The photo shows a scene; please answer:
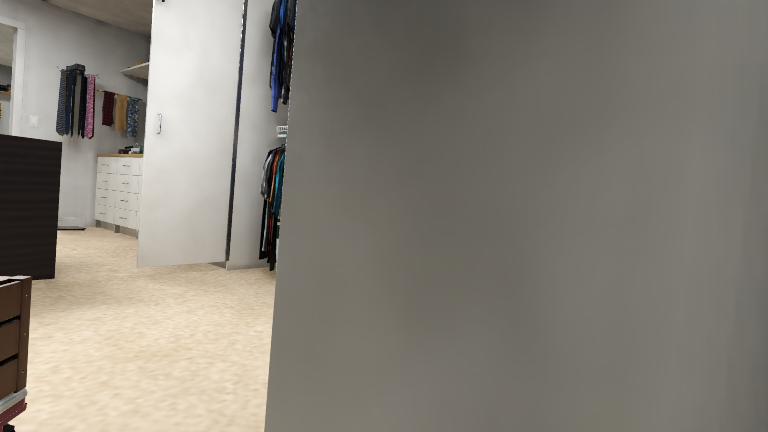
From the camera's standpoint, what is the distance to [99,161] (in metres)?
5.03

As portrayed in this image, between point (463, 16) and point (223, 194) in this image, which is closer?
point (463, 16)

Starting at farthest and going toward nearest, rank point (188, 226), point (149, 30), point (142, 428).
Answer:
point (149, 30) > point (188, 226) > point (142, 428)

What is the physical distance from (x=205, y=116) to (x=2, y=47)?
19.922 feet

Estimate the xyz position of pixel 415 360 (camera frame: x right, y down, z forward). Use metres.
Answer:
(0.021, 0.097, 0.285)

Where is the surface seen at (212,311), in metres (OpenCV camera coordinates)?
(-0.853, 0.475, 2.107)

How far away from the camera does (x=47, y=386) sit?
4.050 ft

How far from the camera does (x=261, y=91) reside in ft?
10.69

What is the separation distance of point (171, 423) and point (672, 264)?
49.00 inches

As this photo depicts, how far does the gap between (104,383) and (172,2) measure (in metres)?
2.37

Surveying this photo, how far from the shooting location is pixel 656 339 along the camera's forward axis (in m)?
0.20

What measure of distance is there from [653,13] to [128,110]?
610.6 cm

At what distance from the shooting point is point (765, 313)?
178 mm

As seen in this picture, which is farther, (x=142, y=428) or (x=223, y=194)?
(x=223, y=194)

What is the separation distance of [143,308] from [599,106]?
2298 mm

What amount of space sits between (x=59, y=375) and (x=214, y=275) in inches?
65.33

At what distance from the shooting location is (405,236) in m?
0.29

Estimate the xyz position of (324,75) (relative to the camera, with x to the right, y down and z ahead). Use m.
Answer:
(-0.048, -0.114, 0.345)

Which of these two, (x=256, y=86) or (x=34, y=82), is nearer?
(x=256, y=86)

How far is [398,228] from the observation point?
0.971 feet

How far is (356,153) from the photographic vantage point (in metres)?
0.32

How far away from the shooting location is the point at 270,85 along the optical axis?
10.096ft

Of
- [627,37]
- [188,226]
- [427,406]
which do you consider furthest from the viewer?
[188,226]
